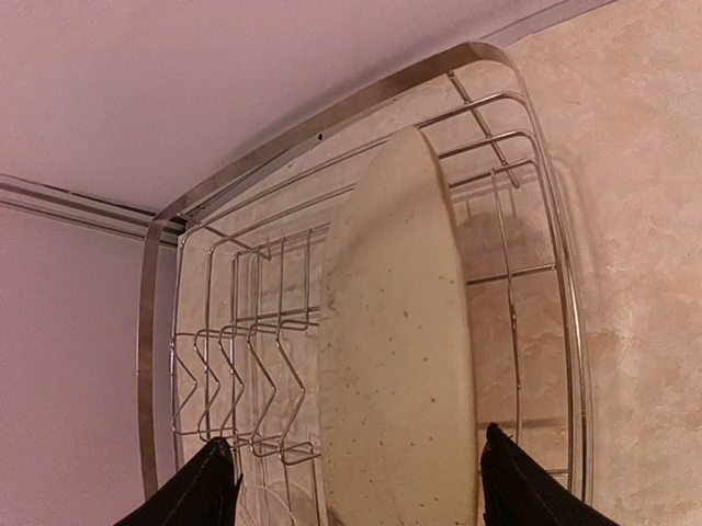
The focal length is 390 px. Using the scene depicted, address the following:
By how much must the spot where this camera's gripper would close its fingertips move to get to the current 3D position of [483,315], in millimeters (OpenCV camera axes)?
(79, -19, 135)

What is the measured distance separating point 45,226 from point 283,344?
37.3 cm

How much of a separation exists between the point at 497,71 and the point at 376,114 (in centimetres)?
11.0

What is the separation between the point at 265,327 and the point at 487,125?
0.841 ft

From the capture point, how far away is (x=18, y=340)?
337 millimetres

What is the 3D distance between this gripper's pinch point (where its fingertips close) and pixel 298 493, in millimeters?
250

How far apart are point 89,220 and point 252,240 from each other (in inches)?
10.25

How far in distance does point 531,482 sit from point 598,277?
0.17 meters

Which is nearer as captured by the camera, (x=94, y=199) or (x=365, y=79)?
(x=365, y=79)

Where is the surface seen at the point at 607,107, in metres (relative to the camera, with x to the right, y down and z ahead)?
(0.160, -0.098, 0.194)

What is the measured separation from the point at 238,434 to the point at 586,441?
309mm

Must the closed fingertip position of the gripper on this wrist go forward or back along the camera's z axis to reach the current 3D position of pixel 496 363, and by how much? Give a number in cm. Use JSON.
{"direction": "forward", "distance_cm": 12.3}

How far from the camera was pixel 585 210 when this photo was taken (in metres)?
0.20

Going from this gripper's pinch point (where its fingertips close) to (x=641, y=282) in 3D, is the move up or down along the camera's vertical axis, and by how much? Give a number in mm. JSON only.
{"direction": "up", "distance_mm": 41}

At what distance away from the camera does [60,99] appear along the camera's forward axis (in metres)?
0.26

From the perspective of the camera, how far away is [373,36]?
273 mm

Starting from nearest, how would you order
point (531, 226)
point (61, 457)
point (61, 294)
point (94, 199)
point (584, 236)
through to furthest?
point (584, 236) → point (531, 226) → point (61, 457) → point (61, 294) → point (94, 199)

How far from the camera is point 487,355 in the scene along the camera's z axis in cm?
22.1

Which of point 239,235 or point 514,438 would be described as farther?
point 239,235

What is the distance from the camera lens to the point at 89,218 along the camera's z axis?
17.25 inches

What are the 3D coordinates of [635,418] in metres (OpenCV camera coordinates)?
(0.153, 0.083, 0.158)

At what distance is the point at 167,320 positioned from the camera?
0.50 meters

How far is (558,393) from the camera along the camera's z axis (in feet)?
0.62

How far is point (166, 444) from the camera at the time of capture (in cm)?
44.4

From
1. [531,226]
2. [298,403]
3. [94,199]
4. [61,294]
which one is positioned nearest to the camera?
[531,226]

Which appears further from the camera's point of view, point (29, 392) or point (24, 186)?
point (24, 186)

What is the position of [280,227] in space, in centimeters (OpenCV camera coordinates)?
(-6.9, -3.5, 36.7)
